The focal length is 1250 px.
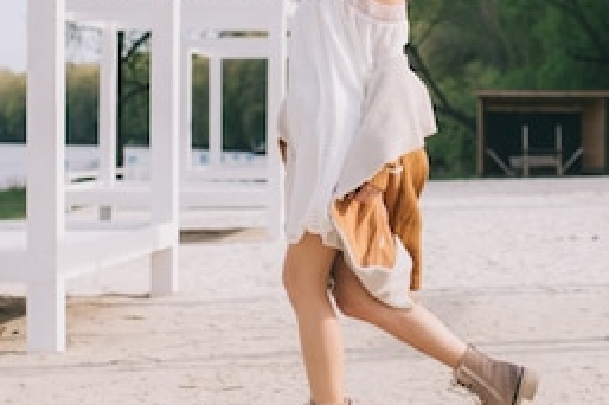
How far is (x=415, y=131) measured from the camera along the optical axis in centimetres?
360

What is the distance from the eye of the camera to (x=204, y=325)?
23.9 ft

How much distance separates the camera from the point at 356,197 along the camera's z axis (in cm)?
352

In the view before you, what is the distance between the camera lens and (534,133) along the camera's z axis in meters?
27.4

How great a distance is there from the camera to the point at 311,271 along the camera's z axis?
3572mm

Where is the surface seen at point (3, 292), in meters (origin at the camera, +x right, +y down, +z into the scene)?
(-2.21, 0.65, 9.50)

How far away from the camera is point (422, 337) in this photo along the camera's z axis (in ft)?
12.0

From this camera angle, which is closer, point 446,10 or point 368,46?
point 368,46

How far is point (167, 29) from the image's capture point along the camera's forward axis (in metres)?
8.49

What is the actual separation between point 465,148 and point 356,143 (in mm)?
39291

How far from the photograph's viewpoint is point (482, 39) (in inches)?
1703

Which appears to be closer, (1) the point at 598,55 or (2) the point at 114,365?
(2) the point at 114,365

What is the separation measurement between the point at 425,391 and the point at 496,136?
22.7m

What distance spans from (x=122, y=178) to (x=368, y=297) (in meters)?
13.3

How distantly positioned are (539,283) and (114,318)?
299 cm

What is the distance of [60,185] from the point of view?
21.5ft

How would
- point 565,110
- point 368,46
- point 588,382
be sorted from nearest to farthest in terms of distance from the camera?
point 368,46, point 588,382, point 565,110

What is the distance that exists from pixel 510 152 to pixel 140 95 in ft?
37.8

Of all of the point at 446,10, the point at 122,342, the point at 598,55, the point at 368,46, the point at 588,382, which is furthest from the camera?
the point at 446,10

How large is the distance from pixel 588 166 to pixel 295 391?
22745 mm

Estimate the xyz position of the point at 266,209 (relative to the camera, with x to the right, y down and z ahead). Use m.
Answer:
(-0.39, 0.07, 13.06)

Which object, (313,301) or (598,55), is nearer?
(313,301)

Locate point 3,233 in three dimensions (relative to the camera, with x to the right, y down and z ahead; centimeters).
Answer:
(-183, 18, 785)
